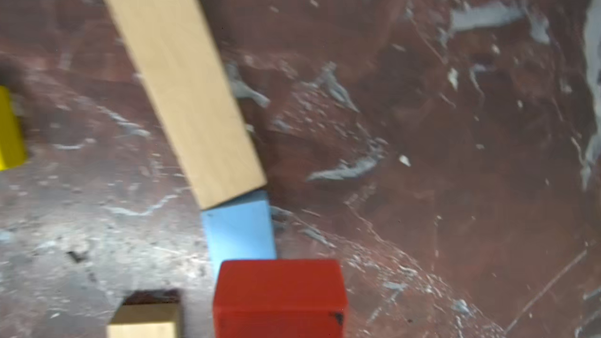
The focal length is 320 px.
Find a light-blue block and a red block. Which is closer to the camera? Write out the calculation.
Light-blue block: pixel (239, 222), depth ≈ 13.7 cm
Red block: pixel (280, 303), depth ≈ 7.0 cm
Compare the depths: 7.0 < 13.7
Answer: red block
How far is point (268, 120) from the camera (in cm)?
14.3
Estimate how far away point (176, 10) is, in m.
0.116
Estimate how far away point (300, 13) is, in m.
0.134
